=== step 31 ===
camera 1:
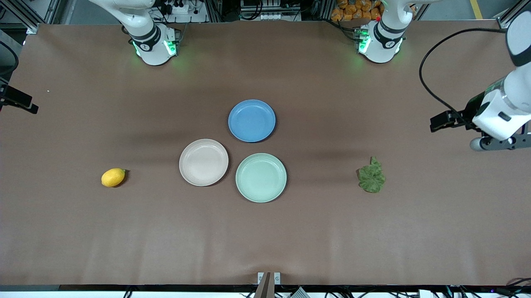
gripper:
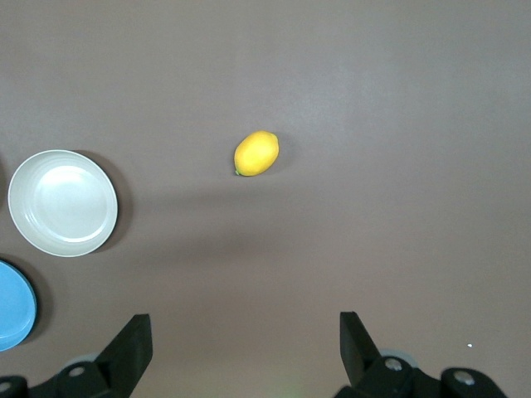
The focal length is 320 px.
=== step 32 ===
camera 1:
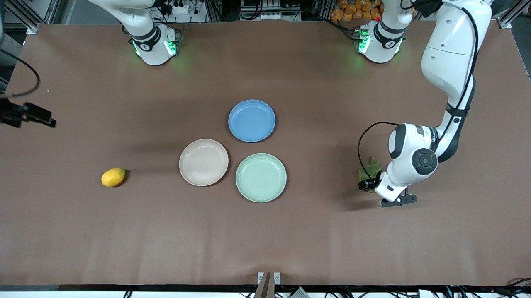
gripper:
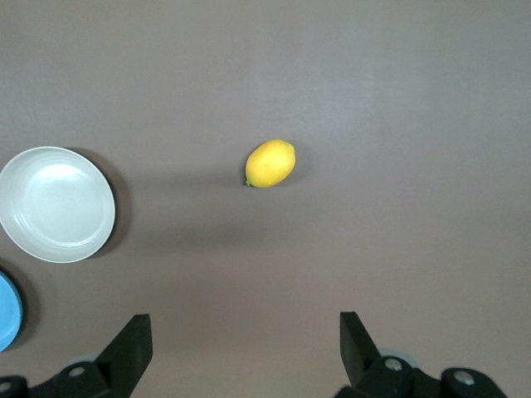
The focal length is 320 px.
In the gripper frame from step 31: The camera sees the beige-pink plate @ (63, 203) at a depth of 23.6 inches.
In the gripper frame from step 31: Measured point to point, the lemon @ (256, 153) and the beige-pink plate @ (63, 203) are 15.1 inches apart.
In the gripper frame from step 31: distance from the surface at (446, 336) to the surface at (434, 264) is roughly 6.2 inches
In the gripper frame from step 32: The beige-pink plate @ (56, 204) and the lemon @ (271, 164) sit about 15.1 inches from each other.
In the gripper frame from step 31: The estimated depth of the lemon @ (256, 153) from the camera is 20.5 inches.
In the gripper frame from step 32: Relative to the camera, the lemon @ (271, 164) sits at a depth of 18.7 inches.
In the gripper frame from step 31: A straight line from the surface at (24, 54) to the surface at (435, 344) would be 37.5 inches long.
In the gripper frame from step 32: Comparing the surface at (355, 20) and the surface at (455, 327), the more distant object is the surface at (455, 327).
